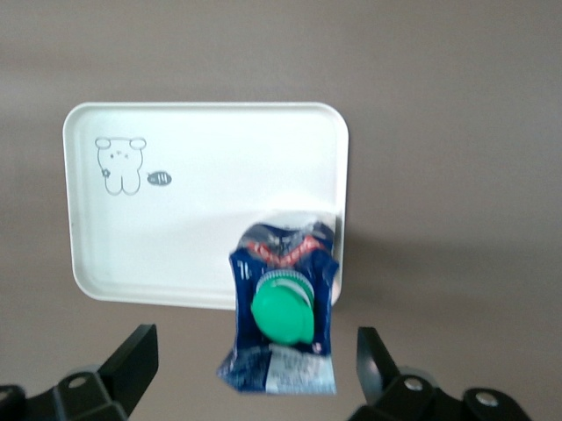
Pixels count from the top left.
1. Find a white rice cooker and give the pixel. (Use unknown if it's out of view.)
unknown
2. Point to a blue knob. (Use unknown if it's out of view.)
unknown
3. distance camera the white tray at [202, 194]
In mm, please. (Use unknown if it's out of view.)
366
